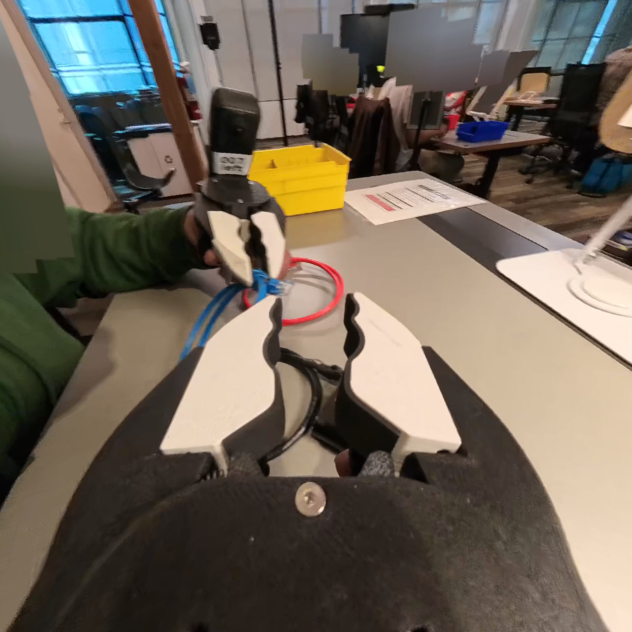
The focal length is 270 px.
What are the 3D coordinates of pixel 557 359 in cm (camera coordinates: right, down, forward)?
(25.3, 4.6, 27.8)

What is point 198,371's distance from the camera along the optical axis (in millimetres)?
83

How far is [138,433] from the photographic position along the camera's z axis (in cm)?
6.6

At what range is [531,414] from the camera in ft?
0.775

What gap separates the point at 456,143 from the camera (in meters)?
2.048

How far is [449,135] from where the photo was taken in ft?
7.474

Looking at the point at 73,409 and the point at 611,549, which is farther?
the point at 73,409

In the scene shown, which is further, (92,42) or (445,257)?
(92,42)

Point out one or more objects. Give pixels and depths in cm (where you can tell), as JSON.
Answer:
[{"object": "black cable", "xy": [317, 392]}, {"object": "yellow bin", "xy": [301, 177], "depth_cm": 54.8}, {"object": "laminated sheet", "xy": [413, 200], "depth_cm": 63.6}, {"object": "red cord", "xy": [318, 297]}, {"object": "blue cord", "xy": [270, 285]}]

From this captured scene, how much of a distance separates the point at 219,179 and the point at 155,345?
0.211 m

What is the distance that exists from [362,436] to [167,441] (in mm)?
49

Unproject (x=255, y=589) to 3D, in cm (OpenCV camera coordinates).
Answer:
(-0.9, 4.1, 4.0)

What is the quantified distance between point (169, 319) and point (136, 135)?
13.145 ft

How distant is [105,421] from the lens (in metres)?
0.255

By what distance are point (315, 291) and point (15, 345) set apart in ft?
1.058

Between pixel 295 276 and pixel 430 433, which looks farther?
pixel 295 276

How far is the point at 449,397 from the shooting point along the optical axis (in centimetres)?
7.4

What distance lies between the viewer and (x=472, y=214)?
561 mm
